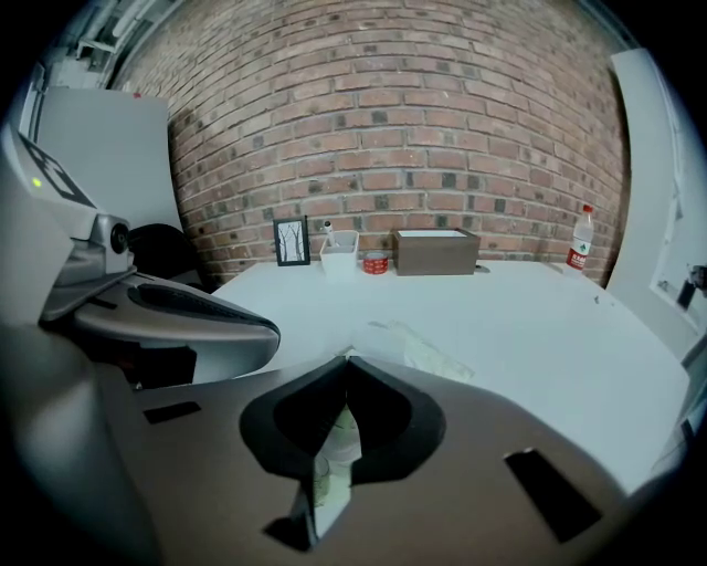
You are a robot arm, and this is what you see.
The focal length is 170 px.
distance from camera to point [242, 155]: 0.41 metres
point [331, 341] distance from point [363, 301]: 0.11 metres
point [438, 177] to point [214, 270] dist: 0.92 metres
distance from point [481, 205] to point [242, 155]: 0.75 metres
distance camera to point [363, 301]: 0.32 metres
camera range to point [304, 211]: 0.48 metres
